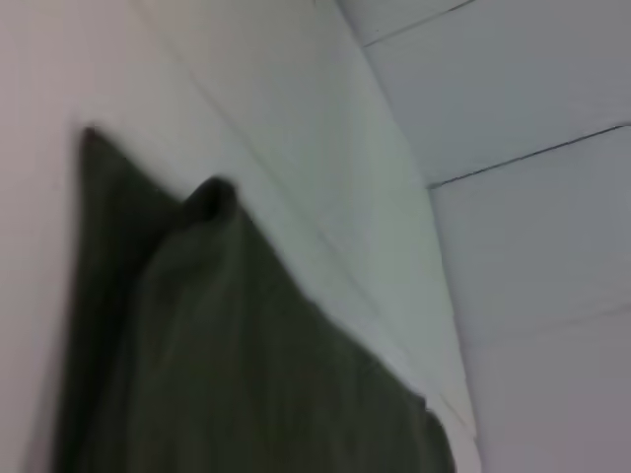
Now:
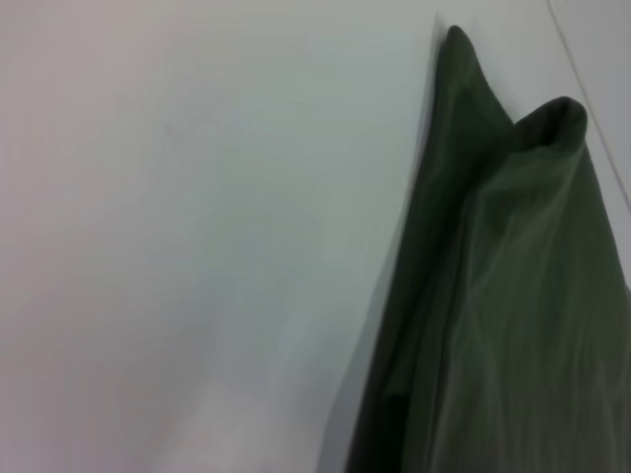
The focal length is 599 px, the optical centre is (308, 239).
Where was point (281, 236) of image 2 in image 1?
out of view
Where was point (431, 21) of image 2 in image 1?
[62, 119]
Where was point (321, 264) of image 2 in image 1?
out of view
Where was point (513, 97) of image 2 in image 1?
[179, 178]
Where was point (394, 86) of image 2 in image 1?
[24, 187]
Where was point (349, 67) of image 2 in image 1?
out of view
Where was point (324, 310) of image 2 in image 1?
out of view
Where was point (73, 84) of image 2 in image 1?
out of view
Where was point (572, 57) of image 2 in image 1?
[244, 137]
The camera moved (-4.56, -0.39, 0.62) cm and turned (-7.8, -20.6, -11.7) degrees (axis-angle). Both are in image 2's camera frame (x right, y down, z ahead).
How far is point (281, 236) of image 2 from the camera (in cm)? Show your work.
Match in image 1: out of view, so can't triangulate
Estimated depth ≈ 18.5 cm
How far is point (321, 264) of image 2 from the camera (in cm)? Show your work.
Match in image 1: out of view, so can't triangulate
Estimated depth ≈ 19.9 cm
